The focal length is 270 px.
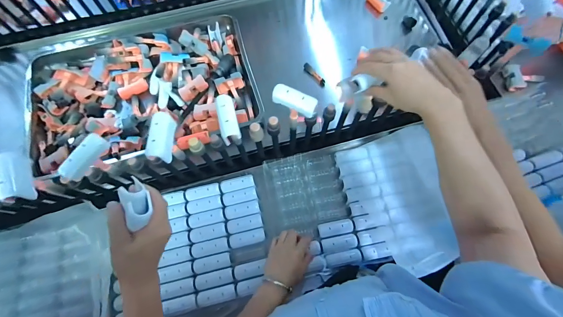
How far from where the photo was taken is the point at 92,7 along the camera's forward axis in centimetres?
81.5

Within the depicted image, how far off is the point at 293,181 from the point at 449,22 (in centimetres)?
68.1

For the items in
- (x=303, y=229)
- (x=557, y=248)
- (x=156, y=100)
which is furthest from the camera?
(x=156, y=100)

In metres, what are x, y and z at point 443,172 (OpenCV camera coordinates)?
(0.235, 0.020, 0.381)

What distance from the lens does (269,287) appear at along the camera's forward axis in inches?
18.27

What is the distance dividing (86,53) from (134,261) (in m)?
0.81

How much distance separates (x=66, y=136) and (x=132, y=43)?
0.994 feet

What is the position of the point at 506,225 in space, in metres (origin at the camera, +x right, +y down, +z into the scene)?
(0.283, 0.084, 0.327)

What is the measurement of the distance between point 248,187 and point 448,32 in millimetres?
763

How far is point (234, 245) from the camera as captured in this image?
22.37 inches

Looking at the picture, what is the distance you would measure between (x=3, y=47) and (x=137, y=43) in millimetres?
434

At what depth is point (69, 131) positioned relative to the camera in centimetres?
70.6

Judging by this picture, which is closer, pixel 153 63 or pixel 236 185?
pixel 236 185

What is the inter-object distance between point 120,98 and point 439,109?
775 millimetres

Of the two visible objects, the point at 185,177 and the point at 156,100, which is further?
the point at 156,100

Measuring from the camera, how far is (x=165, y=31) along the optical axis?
838 millimetres

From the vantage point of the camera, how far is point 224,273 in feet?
1.80

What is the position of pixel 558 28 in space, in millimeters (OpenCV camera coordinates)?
(686, -320, 649)

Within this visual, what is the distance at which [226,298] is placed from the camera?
53.0 centimetres

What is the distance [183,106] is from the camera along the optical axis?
2.380 ft

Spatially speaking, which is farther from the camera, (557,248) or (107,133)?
(107,133)

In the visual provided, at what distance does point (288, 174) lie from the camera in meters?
0.64

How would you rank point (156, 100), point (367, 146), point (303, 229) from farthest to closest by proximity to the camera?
point (156, 100), point (367, 146), point (303, 229)
